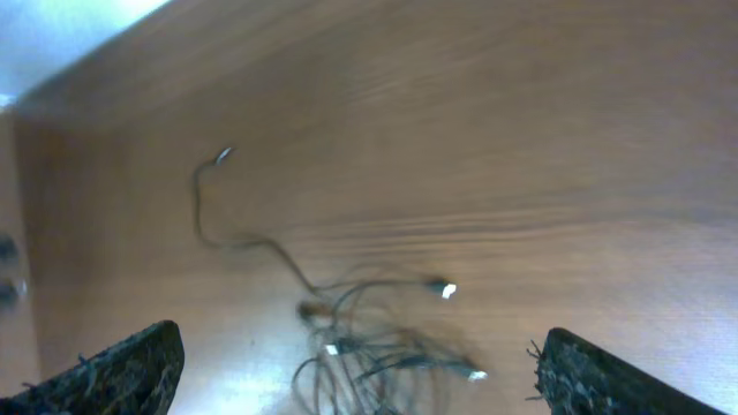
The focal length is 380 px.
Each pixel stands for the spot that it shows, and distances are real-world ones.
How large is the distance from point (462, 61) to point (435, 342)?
288 millimetres

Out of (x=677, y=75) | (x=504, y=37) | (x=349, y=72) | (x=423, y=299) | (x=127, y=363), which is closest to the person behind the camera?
(x=127, y=363)

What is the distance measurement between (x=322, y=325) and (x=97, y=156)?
559 mm

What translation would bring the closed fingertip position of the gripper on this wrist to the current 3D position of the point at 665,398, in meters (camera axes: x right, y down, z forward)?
(0.049, -0.004, -0.034)

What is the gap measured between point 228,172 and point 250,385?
0.987 ft

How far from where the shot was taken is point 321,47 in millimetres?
449

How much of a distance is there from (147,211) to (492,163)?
1.829ft

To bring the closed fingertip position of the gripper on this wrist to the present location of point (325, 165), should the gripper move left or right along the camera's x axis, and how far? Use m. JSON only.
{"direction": "left", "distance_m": 0.048}

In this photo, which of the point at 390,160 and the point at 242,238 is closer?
the point at 390,160

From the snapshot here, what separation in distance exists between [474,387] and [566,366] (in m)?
0.331

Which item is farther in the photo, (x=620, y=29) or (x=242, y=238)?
(x=242, y=238)

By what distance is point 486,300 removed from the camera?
0.365 metres

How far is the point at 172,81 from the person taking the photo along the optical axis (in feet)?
1.912

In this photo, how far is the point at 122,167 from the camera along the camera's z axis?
653 mm

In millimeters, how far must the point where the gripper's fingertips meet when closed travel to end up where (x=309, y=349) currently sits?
408

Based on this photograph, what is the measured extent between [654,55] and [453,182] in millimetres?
190

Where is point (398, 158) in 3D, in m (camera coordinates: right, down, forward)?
(0.035, -0.052, 0.405)

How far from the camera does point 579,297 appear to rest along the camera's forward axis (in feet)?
1.074

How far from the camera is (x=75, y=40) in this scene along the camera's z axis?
655 mm

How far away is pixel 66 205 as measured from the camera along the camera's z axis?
2.465 ft

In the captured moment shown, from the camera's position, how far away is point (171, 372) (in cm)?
8.9

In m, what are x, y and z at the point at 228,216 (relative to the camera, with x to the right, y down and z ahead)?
(-0.194, 0.014, 0.531)

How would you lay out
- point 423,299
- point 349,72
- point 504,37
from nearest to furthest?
point 504,37 < point 423,299 < point 349,72

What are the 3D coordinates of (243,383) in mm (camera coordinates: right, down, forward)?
(-172, 250, 527)

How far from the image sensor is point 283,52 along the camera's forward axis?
47.6cm

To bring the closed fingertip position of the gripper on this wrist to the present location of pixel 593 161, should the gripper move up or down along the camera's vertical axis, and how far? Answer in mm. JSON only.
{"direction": "up", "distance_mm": 73}

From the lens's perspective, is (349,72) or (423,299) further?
(349,72)
